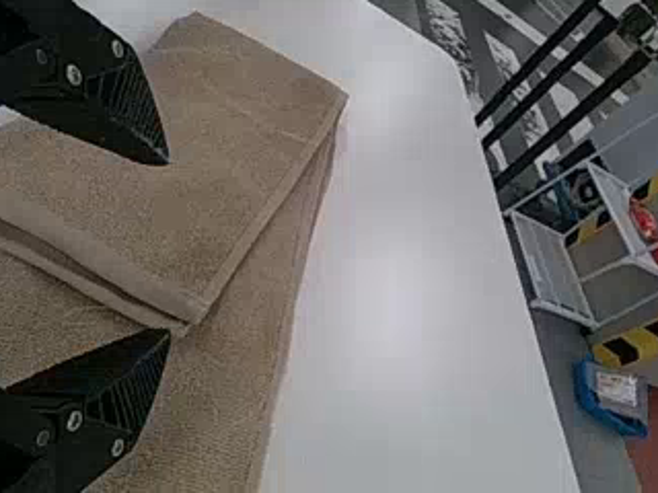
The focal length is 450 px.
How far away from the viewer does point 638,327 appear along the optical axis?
1880 mm

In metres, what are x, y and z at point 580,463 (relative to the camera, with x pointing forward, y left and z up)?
(1.589, -0.908, -0.783)

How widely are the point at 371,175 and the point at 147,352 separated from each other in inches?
12.80

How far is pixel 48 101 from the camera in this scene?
0.138m

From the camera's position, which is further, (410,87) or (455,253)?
(410,87)

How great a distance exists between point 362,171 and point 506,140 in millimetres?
2704

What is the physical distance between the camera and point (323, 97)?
0.438 metres

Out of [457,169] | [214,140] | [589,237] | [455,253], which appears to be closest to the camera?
[214,140]

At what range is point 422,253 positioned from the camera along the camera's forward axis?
1.397ft

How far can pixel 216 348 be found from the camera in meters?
0.260

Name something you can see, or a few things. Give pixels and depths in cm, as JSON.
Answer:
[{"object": "towel", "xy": [241, 132], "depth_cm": 37.0}]

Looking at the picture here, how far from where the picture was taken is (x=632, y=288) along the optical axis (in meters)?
1.939

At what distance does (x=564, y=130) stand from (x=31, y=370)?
7.393 ft

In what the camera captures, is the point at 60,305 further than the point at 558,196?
No

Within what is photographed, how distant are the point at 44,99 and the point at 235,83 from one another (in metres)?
0.280

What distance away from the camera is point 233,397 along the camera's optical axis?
248 mm

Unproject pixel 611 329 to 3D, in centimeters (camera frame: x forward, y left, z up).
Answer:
(197.6, -126.8, -37.4)

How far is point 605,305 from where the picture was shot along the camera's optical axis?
2.026m
